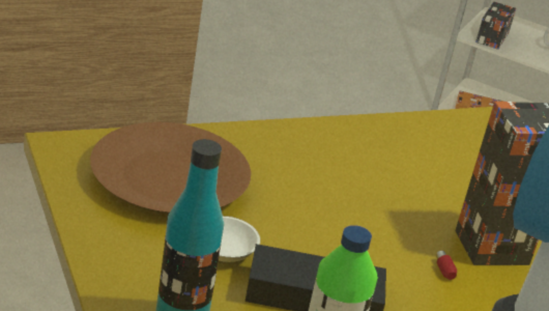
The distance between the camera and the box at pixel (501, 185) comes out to one hundred forty-one centimetres.
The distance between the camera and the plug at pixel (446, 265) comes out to one hundred forty-three centimetres.
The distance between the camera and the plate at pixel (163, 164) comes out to one hundred fifty-five centimetres.
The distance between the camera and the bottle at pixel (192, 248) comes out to one hundred twenty-one centimetres.
